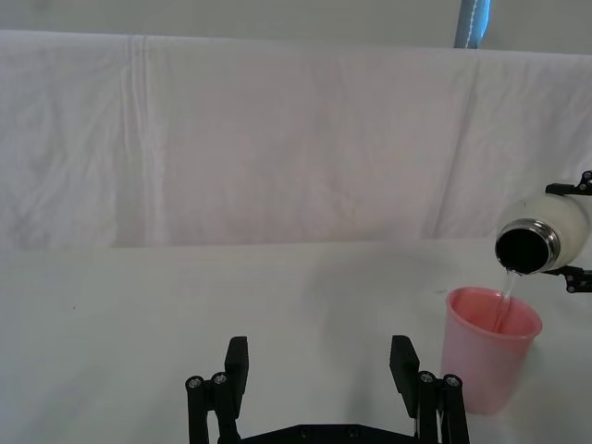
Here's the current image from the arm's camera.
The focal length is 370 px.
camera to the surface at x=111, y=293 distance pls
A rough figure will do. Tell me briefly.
Its depth is about 45 centimeters.
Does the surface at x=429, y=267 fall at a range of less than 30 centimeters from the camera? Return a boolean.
False
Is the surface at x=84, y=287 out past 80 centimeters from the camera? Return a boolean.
False
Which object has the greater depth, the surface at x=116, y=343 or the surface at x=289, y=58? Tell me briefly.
That's the surface at x=289, y=58.
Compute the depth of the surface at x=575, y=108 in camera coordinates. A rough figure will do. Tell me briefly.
The surface at x=575, y=108 sits about 60 centimeters away.
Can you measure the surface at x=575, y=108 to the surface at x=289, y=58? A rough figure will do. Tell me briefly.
Roughly 48 centimeters in a straight line.
